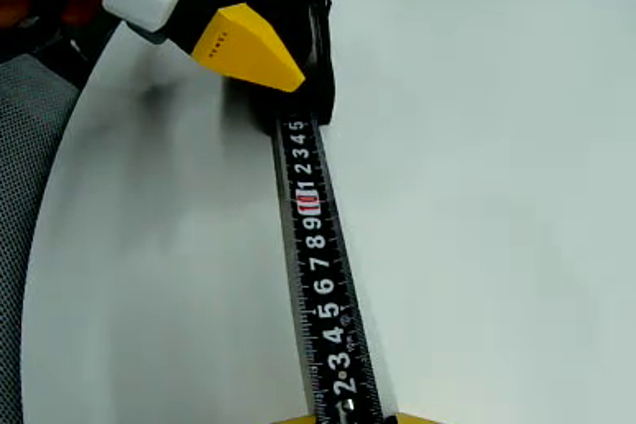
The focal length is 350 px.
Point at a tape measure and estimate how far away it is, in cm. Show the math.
Pixel: (327, 319)
Opposite edges: (292, 286), (351, 273)
Size in pixels = √((351 - 292)² + (286 - 273)²) = 60 px
Real size ≈ 2.3 cm
Depth = focal length · real size / size in pixels = 350 · 2.3 / 60 = 13.4 cm
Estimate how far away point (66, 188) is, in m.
0.174
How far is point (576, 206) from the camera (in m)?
0.166
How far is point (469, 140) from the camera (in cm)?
18.1
